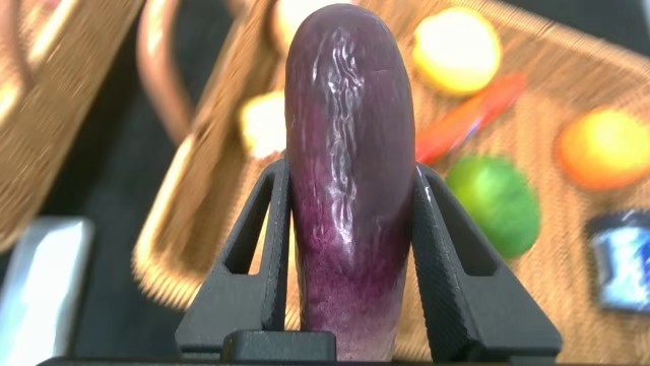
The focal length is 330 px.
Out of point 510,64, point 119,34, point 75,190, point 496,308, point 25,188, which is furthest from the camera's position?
point 510,64

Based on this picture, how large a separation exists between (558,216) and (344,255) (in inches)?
12.08

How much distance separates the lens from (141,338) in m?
0.215

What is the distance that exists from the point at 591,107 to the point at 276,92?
0.348 m

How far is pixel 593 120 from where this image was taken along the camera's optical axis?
0.298 m

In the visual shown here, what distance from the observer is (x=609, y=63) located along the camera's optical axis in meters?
0.321

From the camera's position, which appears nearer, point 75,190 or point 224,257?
point 224,257

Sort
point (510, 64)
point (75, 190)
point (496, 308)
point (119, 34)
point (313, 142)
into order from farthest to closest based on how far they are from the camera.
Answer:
point (510, 64) → point (119, 34) → point (75, 190) → point (313, 142) → point (496, 308)

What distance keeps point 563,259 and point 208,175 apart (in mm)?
315

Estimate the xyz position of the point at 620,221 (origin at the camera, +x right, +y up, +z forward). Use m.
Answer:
(0.252, -0.029, 0.277)

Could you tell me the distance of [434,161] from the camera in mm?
284

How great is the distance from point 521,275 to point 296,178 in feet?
0.868

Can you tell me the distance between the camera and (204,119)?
20.5 centimetres

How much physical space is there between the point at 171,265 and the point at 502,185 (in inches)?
8.90

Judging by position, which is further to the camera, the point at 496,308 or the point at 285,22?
the point at 285,22

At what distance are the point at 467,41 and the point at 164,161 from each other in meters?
0.279

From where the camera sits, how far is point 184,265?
8.68 inches

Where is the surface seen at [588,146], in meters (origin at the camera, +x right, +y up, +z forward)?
(0.239, 0.036, 0.295)

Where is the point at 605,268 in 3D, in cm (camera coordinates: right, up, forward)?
(23.5, -6.9, 27.2)

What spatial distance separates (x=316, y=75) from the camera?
0.096m

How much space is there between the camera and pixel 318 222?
0.318ft

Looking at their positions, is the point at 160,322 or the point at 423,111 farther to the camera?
the point at 423,111

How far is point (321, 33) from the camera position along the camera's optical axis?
0.317ft
